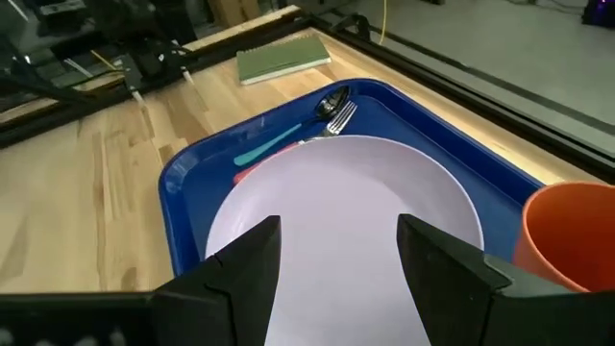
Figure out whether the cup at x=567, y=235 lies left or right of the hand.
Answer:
right
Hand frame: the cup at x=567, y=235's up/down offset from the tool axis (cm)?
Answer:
down by 6.3
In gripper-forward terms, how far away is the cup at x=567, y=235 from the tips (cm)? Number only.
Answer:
9.6
